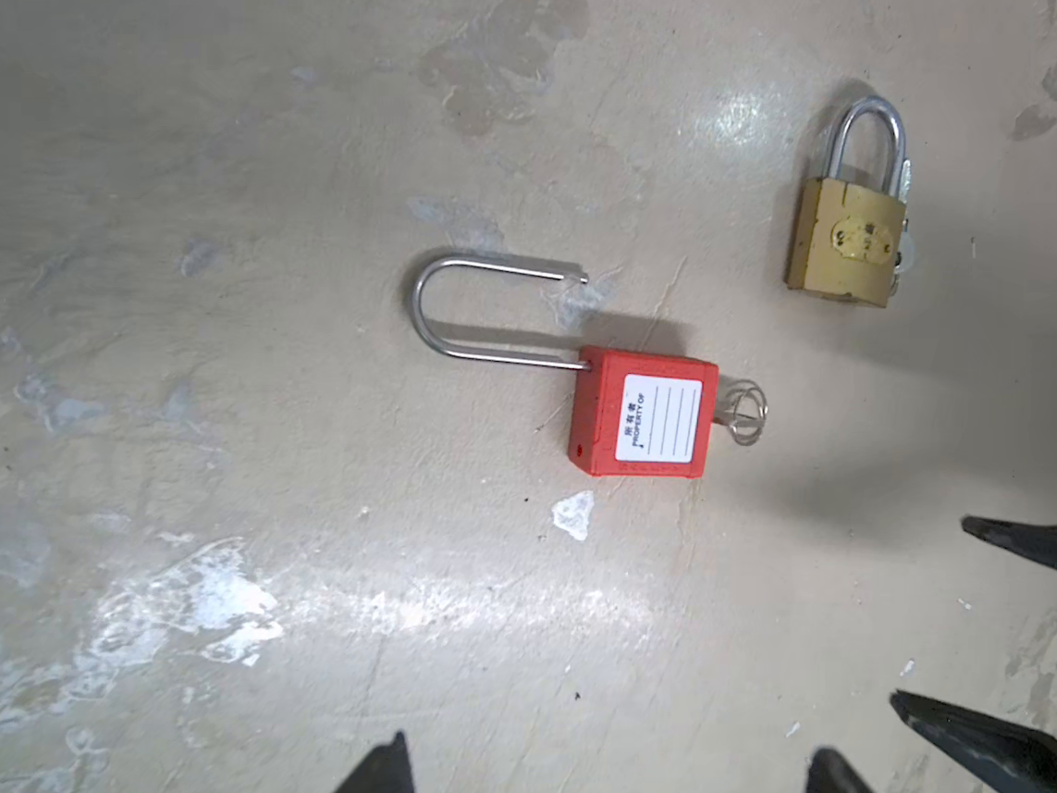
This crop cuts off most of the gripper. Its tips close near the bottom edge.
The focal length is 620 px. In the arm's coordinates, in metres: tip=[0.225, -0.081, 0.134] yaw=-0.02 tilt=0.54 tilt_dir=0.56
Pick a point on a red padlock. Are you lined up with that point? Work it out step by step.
Red padlock: pixel (645, 397)
Where the gripper would land: (429, 534)
Offset right in the picture ≈ 0.066 m
Offset up in the picture ≈ 0.041 m
Picture right, in the arm's axes = (cos(yaw), sin(yaw)) = (cos(-0.02), sin(-0.02)) = (1.000, -0.020)
Picture up, in the arm's axes = (-sin(yaw), cos(yaw)) = (0.020, 1.000)
Move = offset right × picture right + offset up × picture up = 0.066 × (1.000, -0.020) + 0.041 × (0.020, 1.000) = (0.067, 0.040) m
Target = tip + move = (0.225, -0.081) + (0.067, 0.040) = (0.292, -0.041) m
Distance to move = √(0.067² + 0.040²) = 0.078 m
Lined up (within 0.02 m)? 0.078 ≥ 0.02, so no
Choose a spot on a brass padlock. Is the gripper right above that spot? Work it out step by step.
Brass padlock: pixel (849, 220)
Where the gripper would land: (429, 534)
Offset right in the picture ≈ 0.156 m
Offset up in the picture ≈ 0.099 m
Picture right, in the arm's axes = (cos(yaw), sin(yaw)) = (cos(-0.02), sin(-0.02)) = (1.000, -0.020)
Picture up, in the arm's axes = (-sin(yaw), cos(yaw)) = (0.020, 1.000)
Move = offset right × picture right + offset up × picture up = 0.156 × (1.000, -0.020) + 0.099 × (0.020, 1.000) = (0.158, 0.096) m
Target = tip + move = (0.225, -0.081) + (0.158, 0.096) = (0.383, 0.015) m
Distance to move = √(0.158² + 0.096²) = 0.185 m
Lined up (within 0.02 m)? 0.185 ≥ 0.02, so no
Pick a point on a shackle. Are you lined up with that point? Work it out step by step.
Shackle: pixel (874, 105)
Where the gripper would land: (429, 534)
Offset right in the picture ≈ 0.167 m
Offset up in the picture ≈ 0.138 m
Picture right, in the arm's axes = (cos(yaw), sin(yaw)) = (cos(-0.02), sin(-0.02)) = (1.000, -0.020)
Picture up, in the arm's axes = (-sin(yaw), cos(yaw)) = (0.020, 1.000)
Move = offset right × picture right + offset up × picture up = 0.167 × (1.000, -0.020) + 0.138 × (0.020, 1.000) = (0.170, 0.135) m
Target = tip + move = (0.225, -0.081) + (0.170, 0.135) = (0.395, 0.054) m
Distance to move = √(0.170² + 0.135²) = 0.217 m
Lined up (within 0.02 m)? 0.217 ≥ 0.02, so no
